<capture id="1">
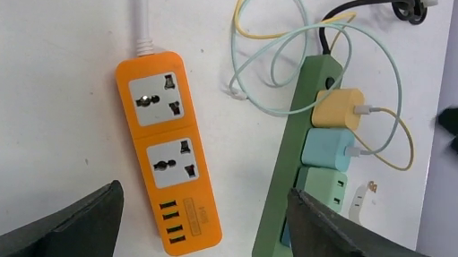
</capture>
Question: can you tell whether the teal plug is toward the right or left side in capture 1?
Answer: Right

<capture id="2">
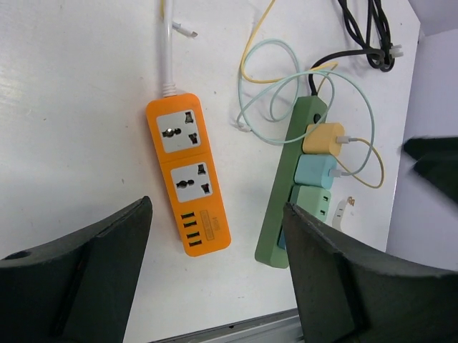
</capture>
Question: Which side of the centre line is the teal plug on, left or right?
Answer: Right

